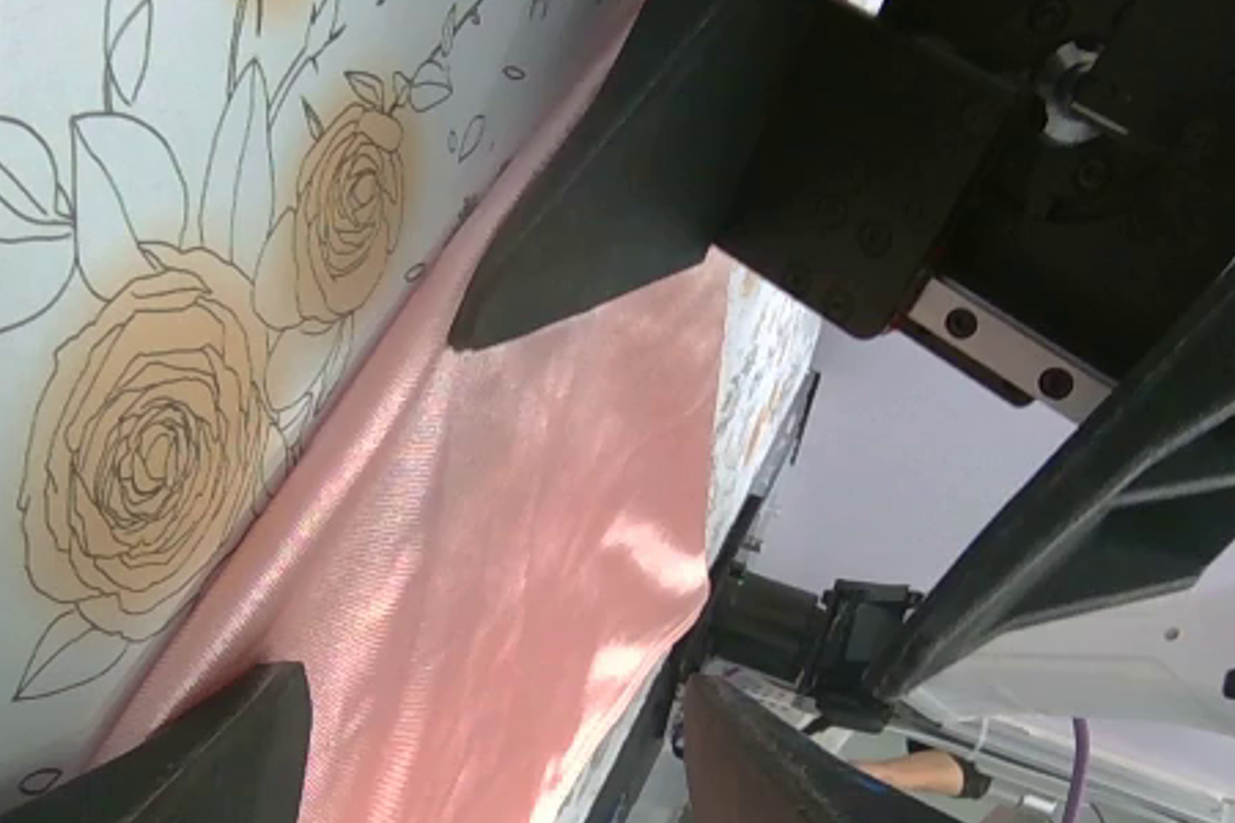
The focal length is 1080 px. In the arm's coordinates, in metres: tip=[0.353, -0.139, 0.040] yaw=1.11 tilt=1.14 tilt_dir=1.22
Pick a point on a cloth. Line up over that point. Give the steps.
Cloth: at (478, 561)
Where the gripper would land: (316, 630)
Error right in the picture ≈ 0.054 m
Error up in the picture ≈ -0.033 m (measured in the arm's xy plane; from this camera angle, the point appears above the landing spot)
Picture right, in the arm's axes = (cos(yaw), sin(yaw)) = (cos(1.11), sin(1.11)) = (0.445, 0.896)
Picture up, in the arm's axes = (-sin(yaw), cos(yaw)) = (-0.896, 0.445)
Move = error right × picture right + error up × picture up = 0.054 × (0.445, 0.896) + (-0.033) × (-0.896, 0.445) = (0.054, 0.034) m
Target = tip + move = (0.353, -0.139) + (0.054, 0.034) = (0.407, -0.105) m
Distance to move = √(0.054² + 0.034²) = 0.064 m
Lined up before moving (within 0.02 m)? 0.064 ≥ 0.02, so no
